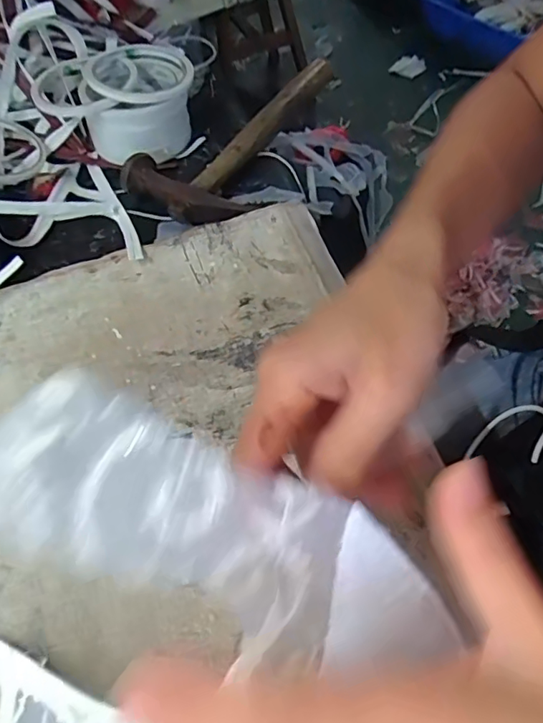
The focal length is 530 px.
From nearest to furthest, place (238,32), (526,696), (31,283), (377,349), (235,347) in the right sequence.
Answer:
1. (526,696)
2. (377,349)
3. (235,347)
4. (31,283)
5. (238,32)

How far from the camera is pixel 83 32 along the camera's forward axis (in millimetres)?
538

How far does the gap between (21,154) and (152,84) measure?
0.14 meters

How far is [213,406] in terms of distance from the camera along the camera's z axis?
1.006 feet

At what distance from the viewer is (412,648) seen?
17.8 centimetres

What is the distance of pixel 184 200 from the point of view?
421mm

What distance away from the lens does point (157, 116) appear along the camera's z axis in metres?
0.46

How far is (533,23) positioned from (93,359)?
6.471 feet

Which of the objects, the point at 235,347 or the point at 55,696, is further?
the point at 235,347

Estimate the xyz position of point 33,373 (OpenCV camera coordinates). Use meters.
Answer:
(-0.149, 0.007, 0.334)

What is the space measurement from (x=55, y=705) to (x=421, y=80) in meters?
1.93

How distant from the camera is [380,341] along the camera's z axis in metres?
0.20

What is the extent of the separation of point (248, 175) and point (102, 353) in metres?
0.21

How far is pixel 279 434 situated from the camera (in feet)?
0.65

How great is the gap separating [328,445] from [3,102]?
1.615 feet

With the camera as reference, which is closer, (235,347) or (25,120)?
(235,347)

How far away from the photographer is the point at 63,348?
1.128 ft

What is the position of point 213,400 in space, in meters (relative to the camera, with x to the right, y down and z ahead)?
(-0.033, 0.023, 0.309)

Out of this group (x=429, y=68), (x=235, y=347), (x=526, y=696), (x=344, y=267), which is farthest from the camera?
(x=429, y=68)

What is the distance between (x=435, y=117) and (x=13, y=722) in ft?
5.81

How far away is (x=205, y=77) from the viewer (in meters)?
0.57

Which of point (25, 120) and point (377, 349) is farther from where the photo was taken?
point (25, 120)

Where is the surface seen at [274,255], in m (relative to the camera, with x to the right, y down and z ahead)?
(0.002, -0.073, 0.367)
